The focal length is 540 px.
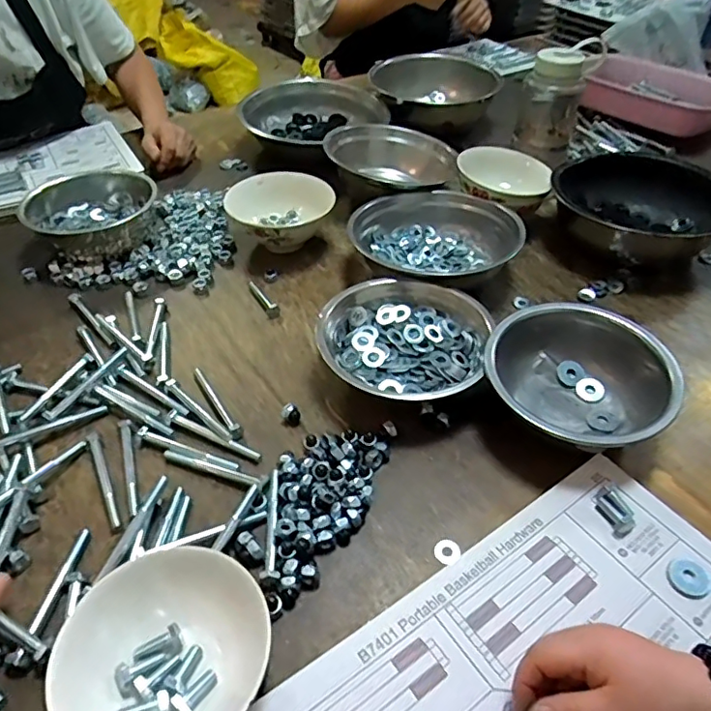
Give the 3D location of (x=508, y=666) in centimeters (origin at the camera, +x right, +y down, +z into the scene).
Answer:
(10.7, 21.9, 37.4)

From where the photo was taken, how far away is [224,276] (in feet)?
2.414

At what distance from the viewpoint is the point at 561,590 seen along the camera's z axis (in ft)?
1.359

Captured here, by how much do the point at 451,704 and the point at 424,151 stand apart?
2.582 feet

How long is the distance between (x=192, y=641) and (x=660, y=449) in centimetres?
45.3

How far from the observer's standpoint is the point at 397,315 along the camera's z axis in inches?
24.00

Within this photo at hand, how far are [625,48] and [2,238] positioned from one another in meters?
1.288

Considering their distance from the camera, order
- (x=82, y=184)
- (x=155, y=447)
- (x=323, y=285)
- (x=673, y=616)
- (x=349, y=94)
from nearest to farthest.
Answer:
1. (x=673, y=616)
2. (x=155, y=447)
3. (x=323, y=285)
4. (x=82, y=184)
5. (x=349, y=94)

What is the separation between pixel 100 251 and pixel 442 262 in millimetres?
458

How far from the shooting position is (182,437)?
53.0 cm

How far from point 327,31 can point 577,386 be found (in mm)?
1309

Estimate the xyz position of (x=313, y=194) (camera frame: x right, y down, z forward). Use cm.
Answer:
(-5.8, -22.5, 77.0)

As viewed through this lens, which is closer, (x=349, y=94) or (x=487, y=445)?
(x=487, y=445)

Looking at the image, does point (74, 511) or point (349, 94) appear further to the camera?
point (349, 94)

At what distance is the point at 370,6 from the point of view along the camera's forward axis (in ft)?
4.422

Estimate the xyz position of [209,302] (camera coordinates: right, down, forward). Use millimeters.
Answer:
(-184, -67, 690)

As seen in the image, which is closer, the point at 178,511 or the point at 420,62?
the point at 178,511

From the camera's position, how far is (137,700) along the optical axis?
1.169ft

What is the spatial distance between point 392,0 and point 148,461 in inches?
49.64

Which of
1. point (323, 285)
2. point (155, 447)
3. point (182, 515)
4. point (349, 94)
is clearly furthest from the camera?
point (349, 94)

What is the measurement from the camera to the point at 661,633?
391mm

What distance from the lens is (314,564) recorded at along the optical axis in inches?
16.83

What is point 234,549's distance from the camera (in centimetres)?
44.5
